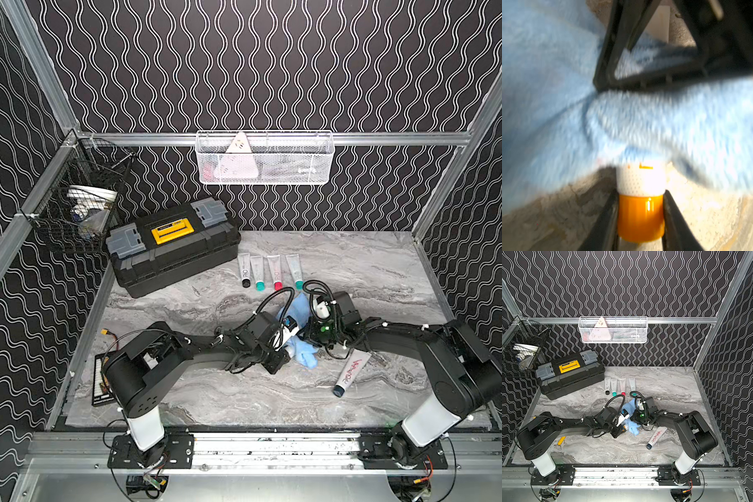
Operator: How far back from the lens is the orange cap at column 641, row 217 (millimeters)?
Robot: 78
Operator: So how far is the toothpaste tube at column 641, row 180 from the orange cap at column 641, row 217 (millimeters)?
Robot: 18
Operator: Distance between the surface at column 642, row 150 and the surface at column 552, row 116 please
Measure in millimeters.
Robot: 52
